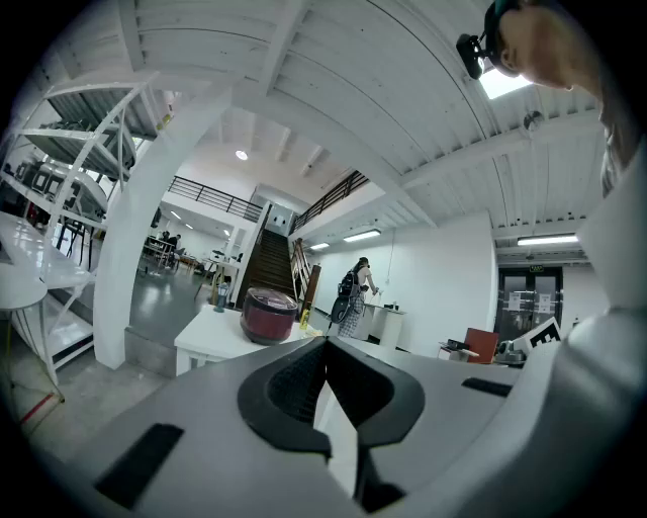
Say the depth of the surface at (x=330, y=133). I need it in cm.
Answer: 138.8cm
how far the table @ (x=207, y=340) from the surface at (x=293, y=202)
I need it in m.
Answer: 8.108m
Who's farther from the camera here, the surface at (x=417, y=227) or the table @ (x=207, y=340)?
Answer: The surface at (x=417, y=227)
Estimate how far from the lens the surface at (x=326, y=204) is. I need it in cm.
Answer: 452.5cm
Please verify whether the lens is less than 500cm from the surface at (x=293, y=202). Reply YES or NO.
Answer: NO
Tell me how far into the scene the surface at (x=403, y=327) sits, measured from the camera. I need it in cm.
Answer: 246.5cm
